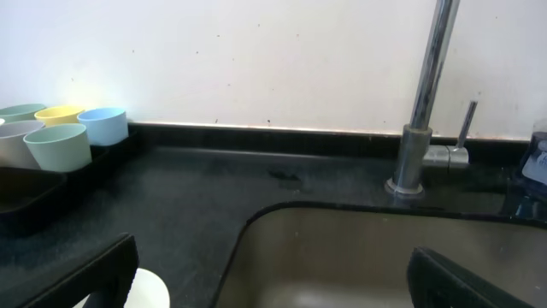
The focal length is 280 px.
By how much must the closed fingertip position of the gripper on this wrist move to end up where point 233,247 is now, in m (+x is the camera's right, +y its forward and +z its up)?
(-0.044, 0.219, -0.068)

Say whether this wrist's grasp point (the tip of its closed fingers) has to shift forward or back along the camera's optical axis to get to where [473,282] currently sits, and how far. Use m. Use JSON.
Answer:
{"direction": "back", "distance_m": 0.026}

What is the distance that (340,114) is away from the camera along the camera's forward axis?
49.3 centimetres

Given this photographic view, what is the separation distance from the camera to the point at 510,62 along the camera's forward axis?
0.424m

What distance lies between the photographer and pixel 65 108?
536 mm

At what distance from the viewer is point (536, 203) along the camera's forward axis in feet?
1.255

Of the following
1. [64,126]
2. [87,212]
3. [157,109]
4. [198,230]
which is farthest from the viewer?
[157,109]

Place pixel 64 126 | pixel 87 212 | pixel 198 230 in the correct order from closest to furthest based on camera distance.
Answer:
pixel 198 230 < pixel 87 212 < pixel 64 126

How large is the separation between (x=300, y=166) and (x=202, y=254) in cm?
23.6

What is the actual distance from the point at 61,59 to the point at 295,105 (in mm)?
453

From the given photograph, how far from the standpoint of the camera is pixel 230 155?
1.756ft

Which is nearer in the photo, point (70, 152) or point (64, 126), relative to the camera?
point (70, 152)

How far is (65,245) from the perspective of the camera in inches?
13.20

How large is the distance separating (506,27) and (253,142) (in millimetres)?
427

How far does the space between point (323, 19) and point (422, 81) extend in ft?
0.580

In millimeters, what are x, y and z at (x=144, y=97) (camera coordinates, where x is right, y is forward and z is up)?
(-247, 539, 114)

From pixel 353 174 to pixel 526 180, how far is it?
0.257m

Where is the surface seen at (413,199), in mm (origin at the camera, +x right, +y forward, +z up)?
(202, 399, -62)

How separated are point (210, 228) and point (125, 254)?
0.893 feet

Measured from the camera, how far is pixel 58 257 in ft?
1.041

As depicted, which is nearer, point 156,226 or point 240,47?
point 156,226

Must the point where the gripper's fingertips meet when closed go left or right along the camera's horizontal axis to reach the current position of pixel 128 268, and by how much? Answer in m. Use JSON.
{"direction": "left", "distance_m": 0.048}

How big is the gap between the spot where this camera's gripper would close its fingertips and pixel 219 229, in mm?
272

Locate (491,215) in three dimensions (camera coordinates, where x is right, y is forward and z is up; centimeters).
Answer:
(27.1, 34.3, -7.2)

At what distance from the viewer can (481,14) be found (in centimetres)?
40.3

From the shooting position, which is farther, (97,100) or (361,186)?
(97,100)

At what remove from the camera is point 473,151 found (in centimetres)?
47.4
